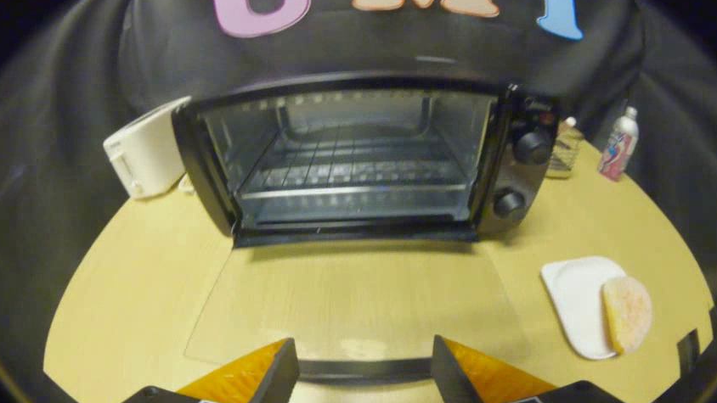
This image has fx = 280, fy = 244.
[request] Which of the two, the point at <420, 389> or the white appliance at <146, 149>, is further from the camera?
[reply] the white appliance at <146, 149>
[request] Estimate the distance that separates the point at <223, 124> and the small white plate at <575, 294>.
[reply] 0.406 m
